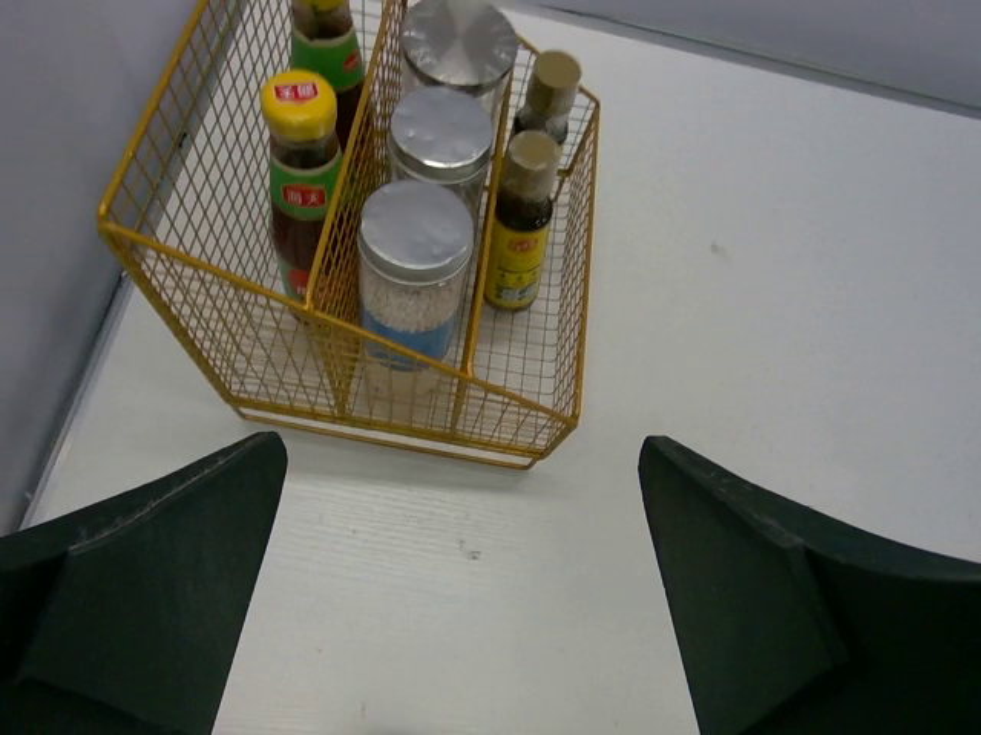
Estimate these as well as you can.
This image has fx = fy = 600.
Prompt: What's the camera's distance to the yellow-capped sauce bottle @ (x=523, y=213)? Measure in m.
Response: 0.348

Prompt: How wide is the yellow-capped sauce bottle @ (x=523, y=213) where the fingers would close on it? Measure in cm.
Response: 3.3

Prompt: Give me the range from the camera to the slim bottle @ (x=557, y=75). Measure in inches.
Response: 13.5

